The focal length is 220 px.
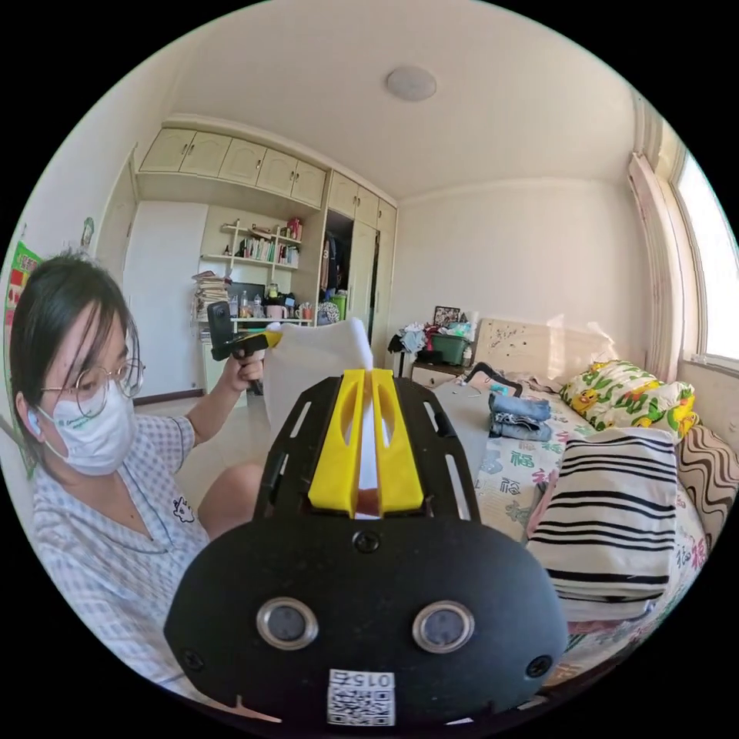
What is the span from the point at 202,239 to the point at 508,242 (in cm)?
398.7

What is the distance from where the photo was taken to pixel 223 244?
85.61 inches

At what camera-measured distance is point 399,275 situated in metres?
3.408

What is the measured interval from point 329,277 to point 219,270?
4.879 feet

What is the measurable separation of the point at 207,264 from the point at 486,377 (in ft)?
11.695

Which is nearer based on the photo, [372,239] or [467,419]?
[467,419]

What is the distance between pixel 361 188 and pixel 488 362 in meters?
3.156

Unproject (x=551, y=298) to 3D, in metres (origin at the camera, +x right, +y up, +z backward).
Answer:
(2.280, 0.933, -2.016)

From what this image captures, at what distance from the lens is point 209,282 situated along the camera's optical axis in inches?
70.65

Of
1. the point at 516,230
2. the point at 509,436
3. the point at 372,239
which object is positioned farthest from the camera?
the point at 372,239

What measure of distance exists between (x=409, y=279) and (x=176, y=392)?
12.467 ft

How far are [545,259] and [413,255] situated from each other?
1.995m

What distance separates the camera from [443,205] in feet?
8.908

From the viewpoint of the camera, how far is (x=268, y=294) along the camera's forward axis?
260.6 centimetres

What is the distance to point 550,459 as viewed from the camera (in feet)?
2.296

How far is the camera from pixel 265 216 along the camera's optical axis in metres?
2.422

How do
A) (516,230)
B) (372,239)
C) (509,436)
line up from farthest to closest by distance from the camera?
1. (372,239)
2. (516,230)
3. (509,436)

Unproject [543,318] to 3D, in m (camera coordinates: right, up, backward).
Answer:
(2.191, 0.689, -2.120)

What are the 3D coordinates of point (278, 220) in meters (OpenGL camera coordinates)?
(-1.299, 2.238, -2.567)

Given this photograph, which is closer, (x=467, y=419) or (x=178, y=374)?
(x=467, y=419)

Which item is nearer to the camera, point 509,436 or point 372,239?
point 509,436

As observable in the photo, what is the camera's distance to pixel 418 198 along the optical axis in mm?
2944

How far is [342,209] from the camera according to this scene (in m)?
2.536
